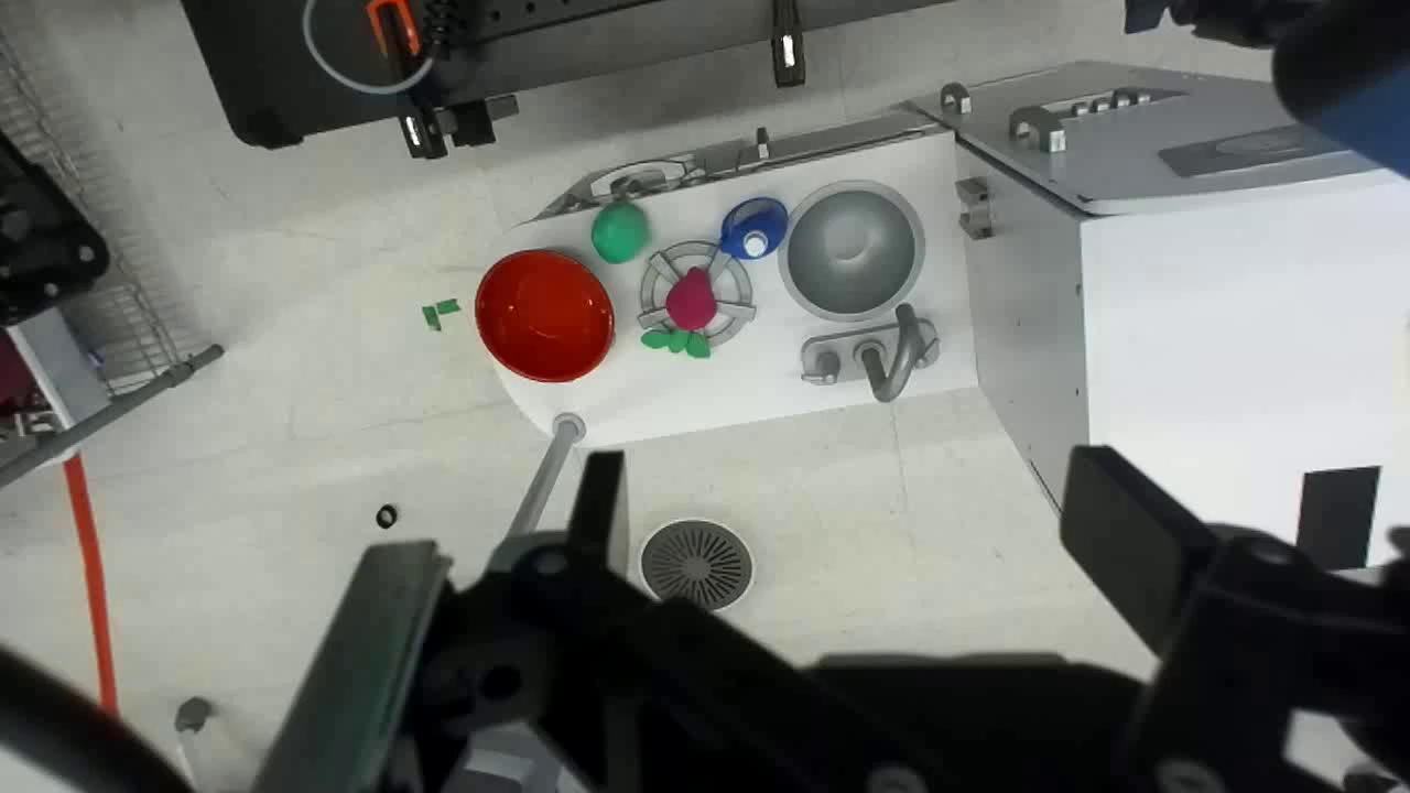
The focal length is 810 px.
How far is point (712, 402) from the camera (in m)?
1.006
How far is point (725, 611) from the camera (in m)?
1.662
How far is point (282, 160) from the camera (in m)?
1.405
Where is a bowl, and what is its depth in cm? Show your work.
Position in the image: (545, 317)
Edge pixels: (475, 316), (614, 316)
Span in the image = 614 − 475 = 139 px
Actual span ≈ 15.7 cm
Depth = focal length × actual span ÷ span in the image = 810 × 15.7 ÷ 139 = 91.5 cm
